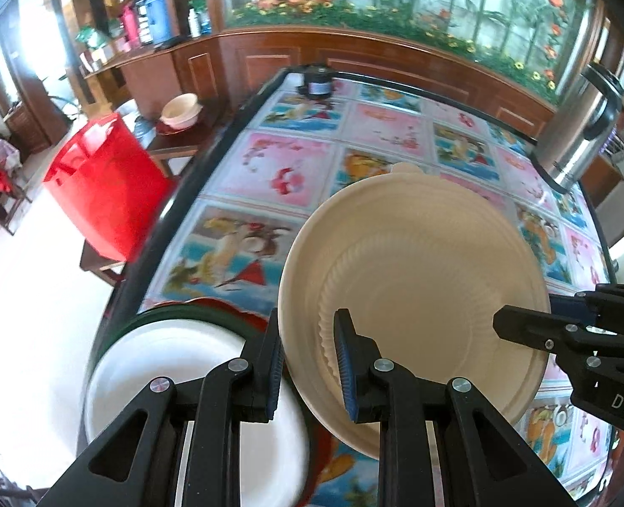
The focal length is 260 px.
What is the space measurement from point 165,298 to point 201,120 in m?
0.85

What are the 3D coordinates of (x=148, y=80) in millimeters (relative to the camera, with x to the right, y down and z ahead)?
(-865, -928, 946)

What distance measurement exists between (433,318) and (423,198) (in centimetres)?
7.1

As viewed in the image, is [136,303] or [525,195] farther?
[525,195]

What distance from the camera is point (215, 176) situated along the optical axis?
1.050ft

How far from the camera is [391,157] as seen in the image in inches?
13.49

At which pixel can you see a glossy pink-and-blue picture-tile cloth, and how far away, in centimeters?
(295,170), 32.5 centimeters

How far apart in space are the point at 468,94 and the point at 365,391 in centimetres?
132.3

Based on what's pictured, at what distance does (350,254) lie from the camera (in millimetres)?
140

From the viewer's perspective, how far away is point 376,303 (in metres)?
0.14

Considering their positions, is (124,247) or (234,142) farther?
(124,247)

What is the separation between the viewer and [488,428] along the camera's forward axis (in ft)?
0.15

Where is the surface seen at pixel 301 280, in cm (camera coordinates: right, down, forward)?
(-0.5, 1.2, 11.5)

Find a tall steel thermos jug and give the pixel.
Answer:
(581,132)

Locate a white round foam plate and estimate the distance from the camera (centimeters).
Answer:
(150,355), 14.2 centimeters

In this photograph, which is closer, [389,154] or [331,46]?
[389,154]

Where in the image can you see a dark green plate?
[177, 315]

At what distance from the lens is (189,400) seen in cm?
6.4

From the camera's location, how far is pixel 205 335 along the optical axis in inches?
5.57

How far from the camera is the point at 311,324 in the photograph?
11.8 centimetres

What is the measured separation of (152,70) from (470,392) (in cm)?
154.8
